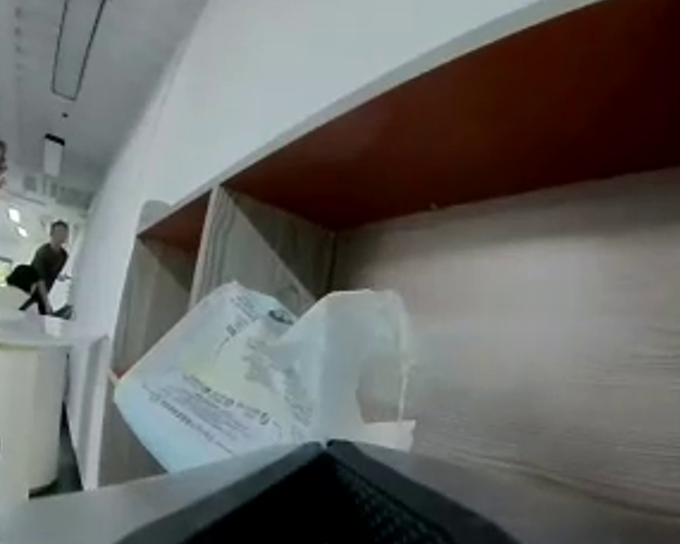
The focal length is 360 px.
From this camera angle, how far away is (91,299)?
69.22 inches

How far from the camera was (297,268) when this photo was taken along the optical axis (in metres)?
0.33

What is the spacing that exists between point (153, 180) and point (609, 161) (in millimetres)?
1343

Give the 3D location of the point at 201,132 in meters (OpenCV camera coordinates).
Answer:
(-0.360, -0.364, 0.869)

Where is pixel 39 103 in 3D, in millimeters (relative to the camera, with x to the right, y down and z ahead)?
(-2783, -1560, 2581)

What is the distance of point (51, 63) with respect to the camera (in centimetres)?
212.3

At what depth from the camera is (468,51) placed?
0.13 meters

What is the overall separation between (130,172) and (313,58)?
5.573 feet

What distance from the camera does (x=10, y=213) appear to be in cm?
358.4

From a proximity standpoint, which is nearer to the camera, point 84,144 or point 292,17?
point 292,17

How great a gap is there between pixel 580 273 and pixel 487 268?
0.06m

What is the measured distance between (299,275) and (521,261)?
0.19 meters

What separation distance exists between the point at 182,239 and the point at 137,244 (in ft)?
0.28

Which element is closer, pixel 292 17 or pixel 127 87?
pixel 292 17

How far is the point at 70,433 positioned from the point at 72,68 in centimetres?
215.3

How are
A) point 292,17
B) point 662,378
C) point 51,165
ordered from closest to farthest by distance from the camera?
point 662,378 < point 292,17 < point 51,165

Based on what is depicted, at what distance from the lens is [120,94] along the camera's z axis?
8.091ft

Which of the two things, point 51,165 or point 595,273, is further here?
point 51,165

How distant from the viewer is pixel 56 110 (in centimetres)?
268.7

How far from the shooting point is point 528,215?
0.744ft

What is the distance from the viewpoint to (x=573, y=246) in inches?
7.90

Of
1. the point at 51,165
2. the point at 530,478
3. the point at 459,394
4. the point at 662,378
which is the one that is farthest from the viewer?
the point at 51,165

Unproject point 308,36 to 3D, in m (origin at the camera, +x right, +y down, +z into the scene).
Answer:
(-0.052, -0.401, 0.550)
